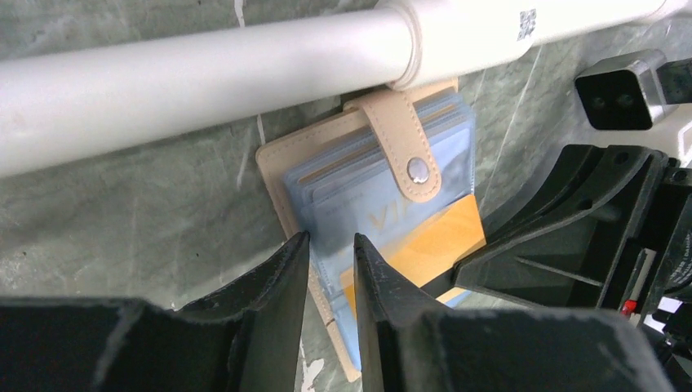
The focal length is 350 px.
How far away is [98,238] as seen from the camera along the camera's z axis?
0.388ft

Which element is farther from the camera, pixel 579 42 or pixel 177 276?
pixel 579 42

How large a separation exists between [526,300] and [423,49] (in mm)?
153

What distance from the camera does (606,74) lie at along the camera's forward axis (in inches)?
8.28

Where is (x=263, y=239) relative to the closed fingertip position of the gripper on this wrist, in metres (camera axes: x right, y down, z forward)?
(-0.029, 0.000, 0.003)

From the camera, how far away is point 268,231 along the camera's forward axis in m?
0.15

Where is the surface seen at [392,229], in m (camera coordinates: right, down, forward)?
(0.022, 0.015, 0.166)

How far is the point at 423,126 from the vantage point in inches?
6.10

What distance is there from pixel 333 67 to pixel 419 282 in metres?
0.12

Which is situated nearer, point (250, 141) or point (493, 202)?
point (250, 141)

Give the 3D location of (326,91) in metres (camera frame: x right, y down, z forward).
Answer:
(-0.006, -0.034, 0.112)

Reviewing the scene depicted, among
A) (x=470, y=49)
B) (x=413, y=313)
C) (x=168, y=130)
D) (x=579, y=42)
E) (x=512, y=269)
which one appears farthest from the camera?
(x=579, y=42)

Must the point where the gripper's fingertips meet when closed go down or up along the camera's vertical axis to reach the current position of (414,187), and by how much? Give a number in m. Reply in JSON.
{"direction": "up", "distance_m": 0.022}

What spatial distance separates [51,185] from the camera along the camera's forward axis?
0.11 metres

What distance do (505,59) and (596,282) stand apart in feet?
0.43

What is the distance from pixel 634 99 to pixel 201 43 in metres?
0.24

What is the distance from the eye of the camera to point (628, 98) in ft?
0.68

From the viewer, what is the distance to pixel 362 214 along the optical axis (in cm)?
15.3

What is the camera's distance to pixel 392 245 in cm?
17.0

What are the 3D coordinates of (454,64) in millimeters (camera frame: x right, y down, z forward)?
(41, -50, 131)

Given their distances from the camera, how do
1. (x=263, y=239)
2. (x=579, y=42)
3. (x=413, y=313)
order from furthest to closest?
(x=579, y=42)
(x=263, y=239)
(x=413, y=313)

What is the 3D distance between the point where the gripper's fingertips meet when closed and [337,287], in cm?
3.0

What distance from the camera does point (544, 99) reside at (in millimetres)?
222

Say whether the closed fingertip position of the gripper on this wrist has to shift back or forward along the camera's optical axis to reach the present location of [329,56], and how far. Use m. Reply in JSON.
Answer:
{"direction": "back", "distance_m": 0.044}

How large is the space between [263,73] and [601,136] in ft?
0.81

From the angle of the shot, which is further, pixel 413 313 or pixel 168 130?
pixel 168 130
